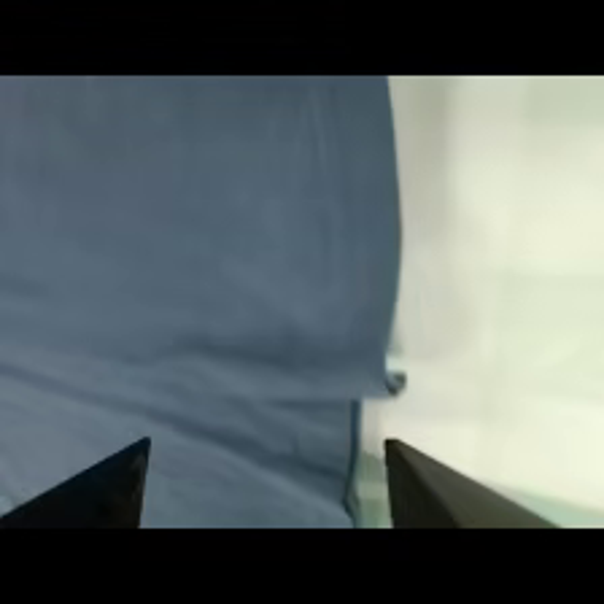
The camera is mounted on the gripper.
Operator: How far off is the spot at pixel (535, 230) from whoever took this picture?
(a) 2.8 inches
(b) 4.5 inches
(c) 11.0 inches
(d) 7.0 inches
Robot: (d) 7.0 inches
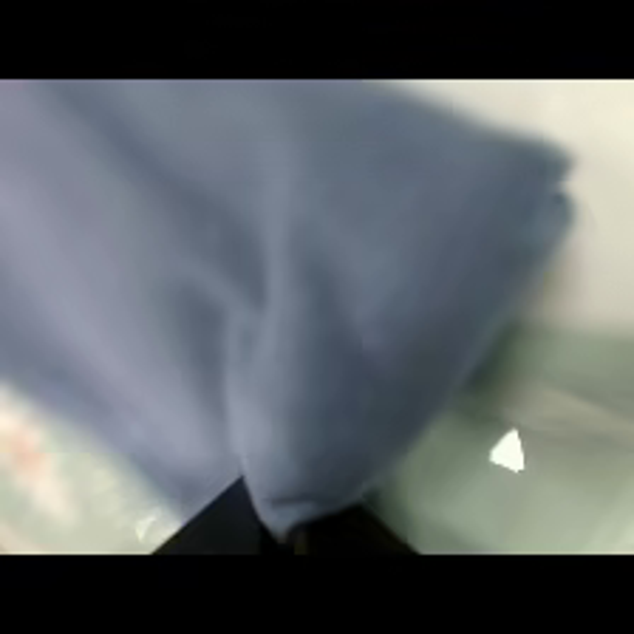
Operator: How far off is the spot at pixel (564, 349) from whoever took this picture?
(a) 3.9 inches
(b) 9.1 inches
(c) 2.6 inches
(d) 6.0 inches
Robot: (d) 6.0 inches
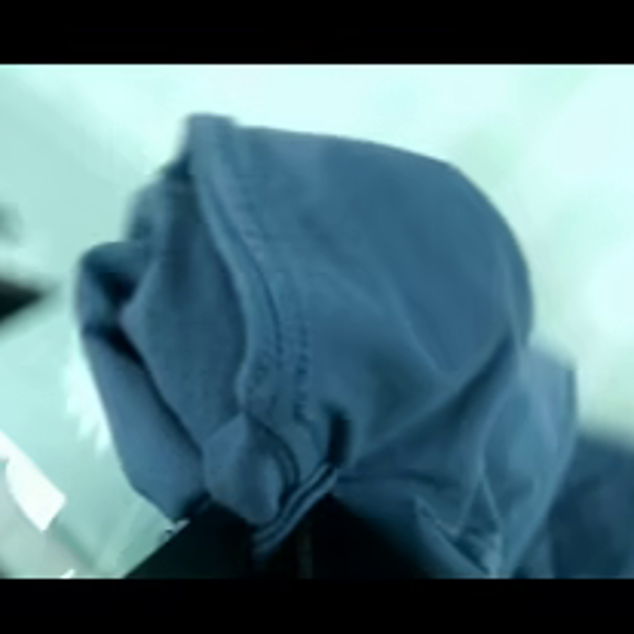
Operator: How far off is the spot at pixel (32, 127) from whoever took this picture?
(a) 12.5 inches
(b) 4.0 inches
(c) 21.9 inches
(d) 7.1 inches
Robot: (c) 21.9 inches
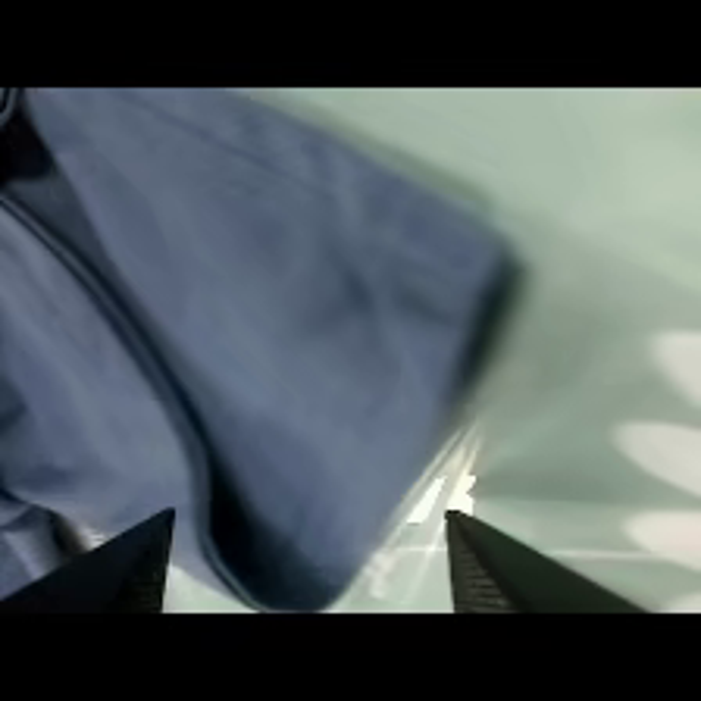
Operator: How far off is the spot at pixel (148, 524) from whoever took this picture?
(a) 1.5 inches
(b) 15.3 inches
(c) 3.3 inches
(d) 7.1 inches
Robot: (d) 7.1 inches
